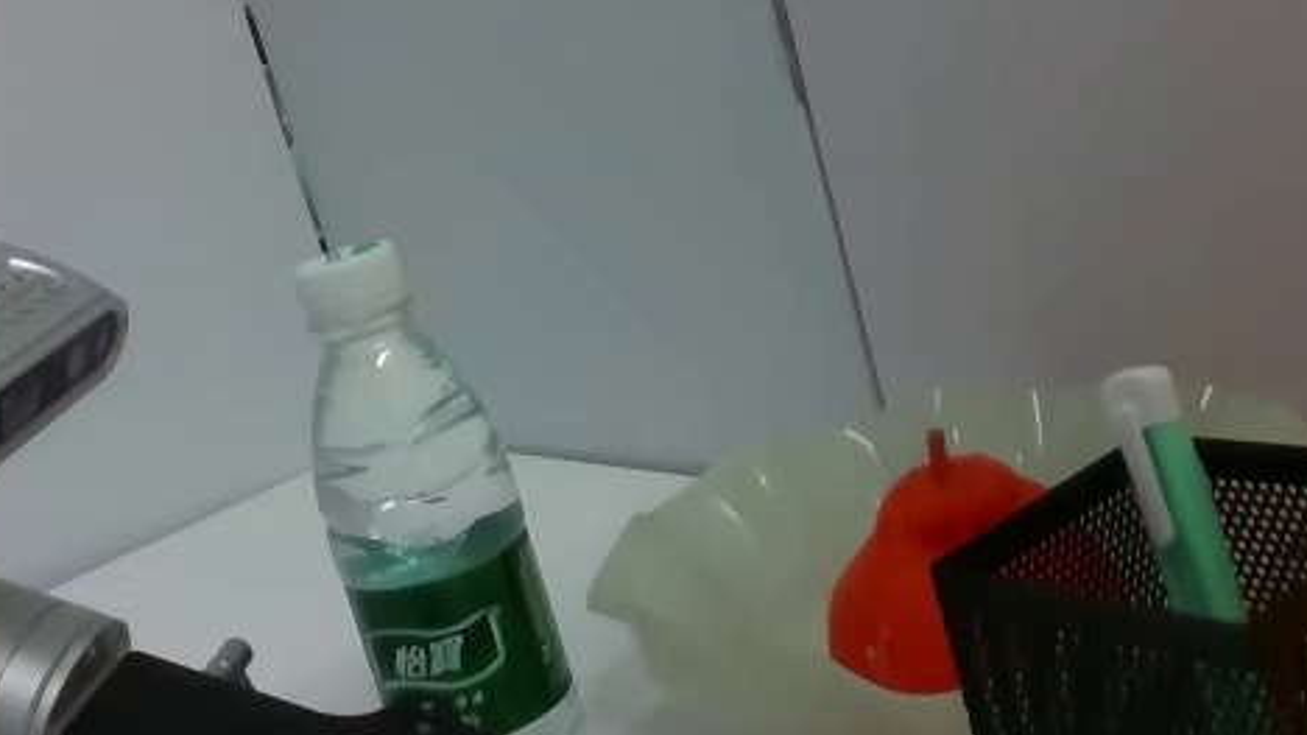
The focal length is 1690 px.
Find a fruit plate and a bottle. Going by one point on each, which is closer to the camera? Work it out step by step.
Fruit plate: at (724, 577), depth ~ 57.1 cm
Bottle: at (420, 498), depth ~ 49.8 cm
Compare the depths: 49.8 < 57.1
Closer to the camera: bottle
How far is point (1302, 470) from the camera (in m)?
0.35
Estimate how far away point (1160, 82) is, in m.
0.53
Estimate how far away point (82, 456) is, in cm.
91.8
